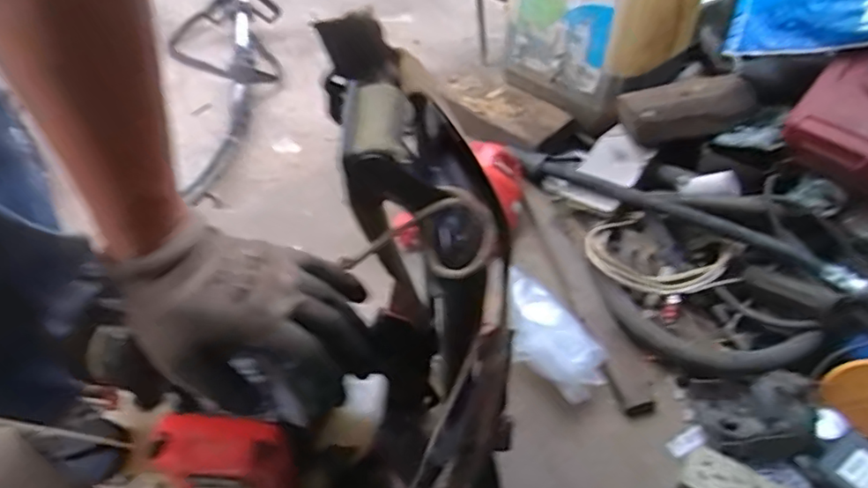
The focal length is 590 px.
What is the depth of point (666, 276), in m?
0.772
